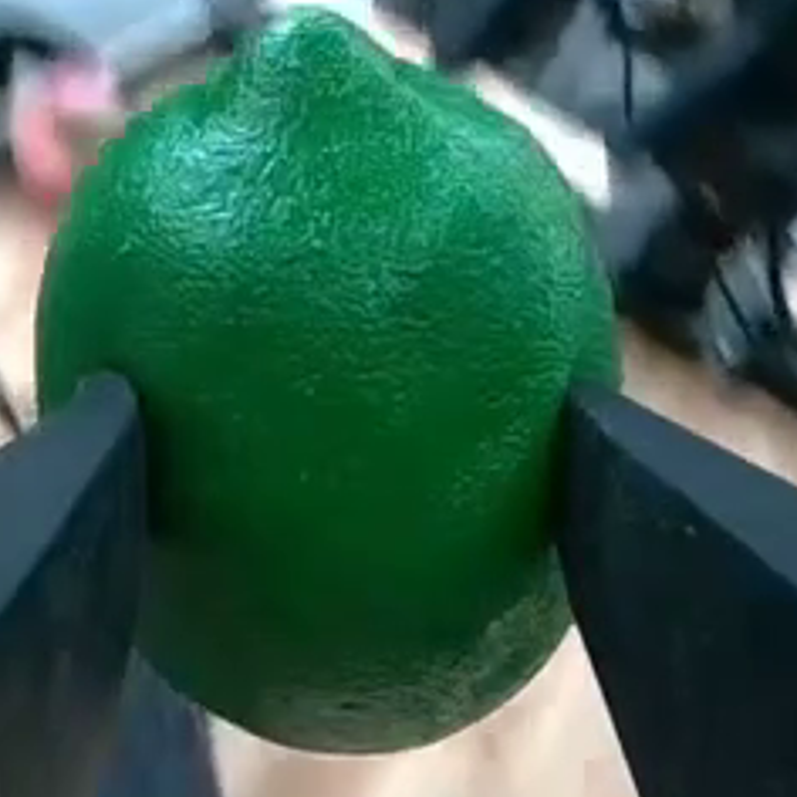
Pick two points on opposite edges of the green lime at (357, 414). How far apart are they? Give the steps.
True span ≈ 7.0 cm
Endpoints: (210, 67), (485, 714)
Span in pixels = √((485 − 210)² + (714 − 67)²) = 703 px
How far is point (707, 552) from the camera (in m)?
0.074
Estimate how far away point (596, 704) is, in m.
0.509
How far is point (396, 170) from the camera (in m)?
0.103
